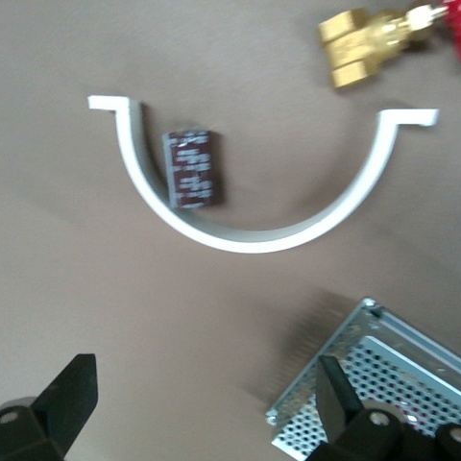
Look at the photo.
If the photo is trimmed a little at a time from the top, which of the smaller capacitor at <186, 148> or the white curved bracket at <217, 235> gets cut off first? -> The smaller capacitor
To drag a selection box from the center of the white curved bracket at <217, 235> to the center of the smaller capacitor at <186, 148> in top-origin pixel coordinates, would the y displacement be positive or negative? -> Negative
